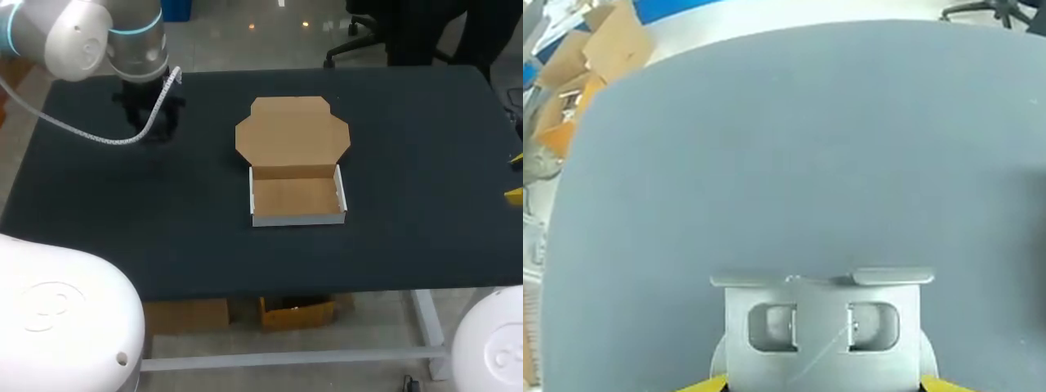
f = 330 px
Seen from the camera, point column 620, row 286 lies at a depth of 28 centimetres.
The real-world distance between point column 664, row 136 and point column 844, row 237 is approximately 23 centimetres.
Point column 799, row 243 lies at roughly 26 centimetres from the camera.
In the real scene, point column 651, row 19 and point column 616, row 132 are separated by 204 centimetres, point to point.
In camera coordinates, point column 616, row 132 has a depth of 37 centimetres.
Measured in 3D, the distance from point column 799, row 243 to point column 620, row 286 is 18 centimetres.
